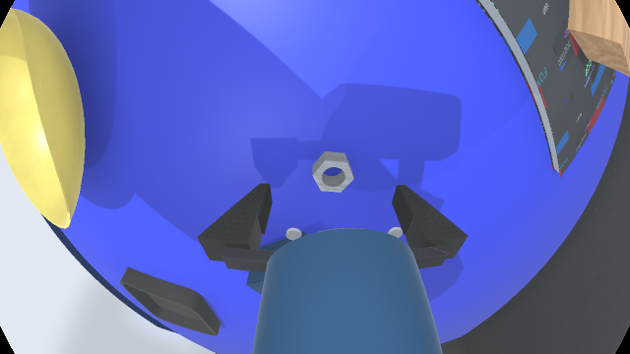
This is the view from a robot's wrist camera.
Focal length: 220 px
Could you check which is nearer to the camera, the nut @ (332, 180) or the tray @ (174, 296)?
The nut is closer.

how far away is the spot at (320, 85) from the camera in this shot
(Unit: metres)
The spot at (320, 85) sits about 0.096 metres away.

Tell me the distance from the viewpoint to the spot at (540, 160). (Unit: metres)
I'd estimate 0.116 metres.

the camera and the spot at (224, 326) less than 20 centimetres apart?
no

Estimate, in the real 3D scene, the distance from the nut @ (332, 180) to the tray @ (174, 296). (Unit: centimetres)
~25.4 centimetres

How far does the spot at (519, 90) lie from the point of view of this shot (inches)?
That's 3.5 inches.

